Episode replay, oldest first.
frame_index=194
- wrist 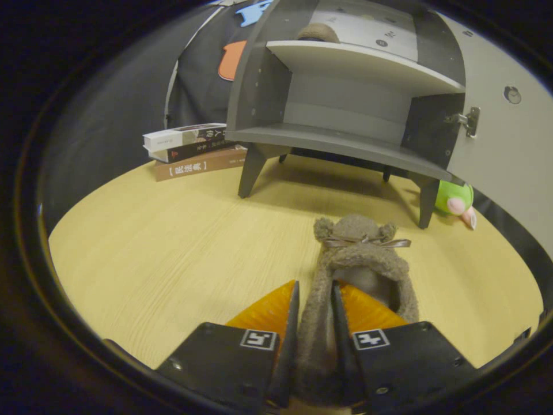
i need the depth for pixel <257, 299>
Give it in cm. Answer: roughly 15.8 cm
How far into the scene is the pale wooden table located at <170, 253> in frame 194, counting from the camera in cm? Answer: roughly 19.8 cm
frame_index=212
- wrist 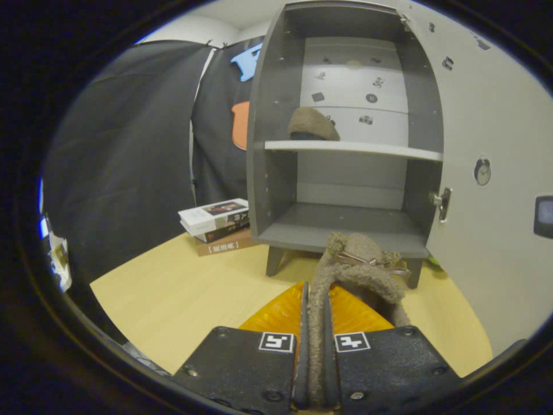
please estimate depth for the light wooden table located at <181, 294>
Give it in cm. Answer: roughly 33.4 cm
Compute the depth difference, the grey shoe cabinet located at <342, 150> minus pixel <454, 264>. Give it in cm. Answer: roughly 15.4 cm
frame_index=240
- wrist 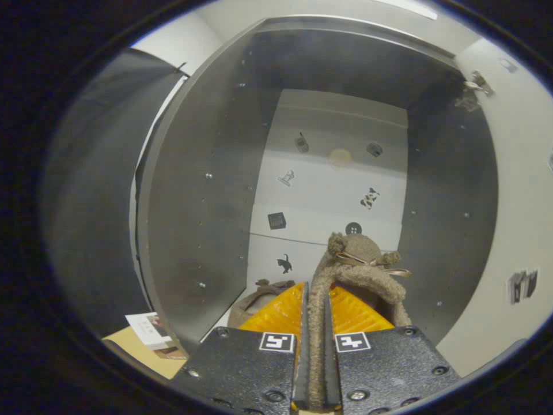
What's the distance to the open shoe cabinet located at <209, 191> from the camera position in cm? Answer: roughly 23.7 cm
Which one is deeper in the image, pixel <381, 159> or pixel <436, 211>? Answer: pixel <381, 159>
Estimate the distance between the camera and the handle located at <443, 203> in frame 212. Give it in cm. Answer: roughly 20.4 cm
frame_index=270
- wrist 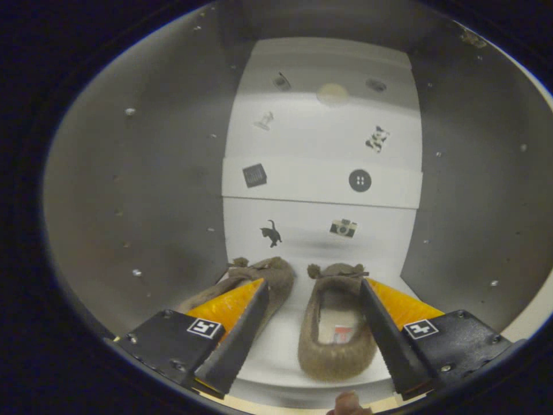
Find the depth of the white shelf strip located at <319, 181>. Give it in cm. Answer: roughly 27.4 cm
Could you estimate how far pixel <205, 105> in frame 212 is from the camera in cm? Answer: roughly 83.4 cm
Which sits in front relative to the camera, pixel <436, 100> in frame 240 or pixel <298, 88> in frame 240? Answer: pixel <436, 100> in frame 240
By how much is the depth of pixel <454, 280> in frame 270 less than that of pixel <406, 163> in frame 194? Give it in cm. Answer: 7.9 cm
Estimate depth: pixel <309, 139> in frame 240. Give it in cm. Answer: roughly 38.5 cm
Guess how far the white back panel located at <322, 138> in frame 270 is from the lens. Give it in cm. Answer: roughly 26.3 cm
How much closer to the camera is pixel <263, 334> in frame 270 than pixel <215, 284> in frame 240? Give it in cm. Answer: 10.6 cm
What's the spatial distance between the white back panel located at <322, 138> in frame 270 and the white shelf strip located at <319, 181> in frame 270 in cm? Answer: roughly 7.9 cm
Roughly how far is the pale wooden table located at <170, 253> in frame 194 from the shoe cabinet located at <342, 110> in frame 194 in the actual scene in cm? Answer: roughly 52.3 cm
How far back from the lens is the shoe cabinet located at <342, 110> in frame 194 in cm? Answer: roughly 41.4 cm
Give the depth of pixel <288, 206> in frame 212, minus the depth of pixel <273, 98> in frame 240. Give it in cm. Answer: 16.8 cm
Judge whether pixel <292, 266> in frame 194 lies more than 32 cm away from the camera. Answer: no
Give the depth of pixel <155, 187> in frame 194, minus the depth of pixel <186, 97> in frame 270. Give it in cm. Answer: 19.2 cm
